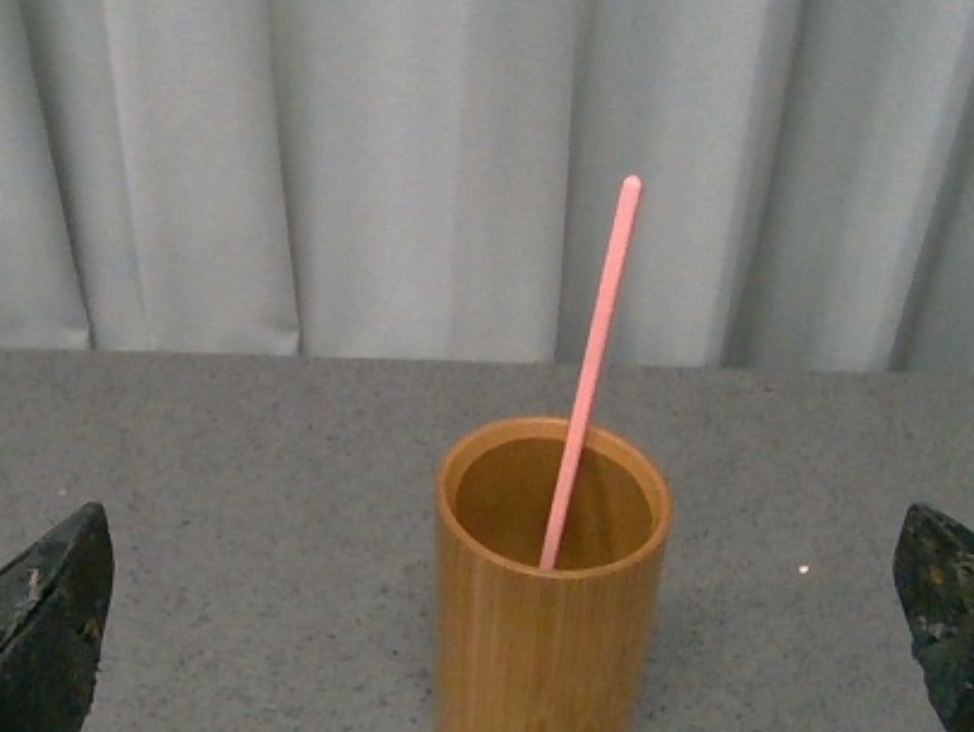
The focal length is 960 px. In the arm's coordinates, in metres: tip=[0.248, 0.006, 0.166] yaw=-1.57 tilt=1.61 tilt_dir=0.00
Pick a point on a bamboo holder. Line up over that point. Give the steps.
Bamboo holder: at (540, 649)
Spot straight below the gripper: below the picture
Offset right in the picture ≈ 0.031 m
Offset up in the picture ≈ 0.152 m
Picture right, in the arm's axes = (cos(yaw), sin(yaw)) = (cos(-1.57), sin(-1.57)) = (0.001, -1.000)
Picture up, in the arm's axes = (-sin(yaw), cos(yaw)) = (1.000, 0.001)
Move = offset right · picture right + offset up · picture up = 0.031 · (0.001, -1.000) + 0.152 · (1.000, 0.001) = (0.152, -0.031) m
Target = tip + move = (0.248, 0.006) + (0.152, -0.031) = (0.400, -0.025) m
Distance to move = √(0.152² + (-0.031)²) = 0.155 m
Lined up to begin with (within 0.02 m)? 0.155 ≥ 0.02, so no
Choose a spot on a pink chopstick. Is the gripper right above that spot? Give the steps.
Pink chopstick: at (632, 188)
Spot straight below the gripper: below the picture
Offset right in the picture ≈ 0.072 m
Offset up in the picture ≈ 0.253 m
Picture right, in the arm's axes = (cos(yaw), sin(yaw)) = (cos(-1.57), sin(-1.57)) = (0.001, -1.000)
Picture up, in the arm's axes = (-sin(yaw), cos(yaw)) = (1.000, 0.001)
Move = offset right · picture right + offset up · picture up = 0.072 · (0.001, -1.000) + 0.253 · (1.000, 0.001) = (0.253, -0.072) m
Target = tip + move = (0.248, 0.006) + (0.253, -0.072) = (0.501, -0.066) m
Distance to move = √(0.253² + (-0.072)²) = 0.263 m
Lined up (within 0.02 m)? 0.263 ≥ 0.02, so no
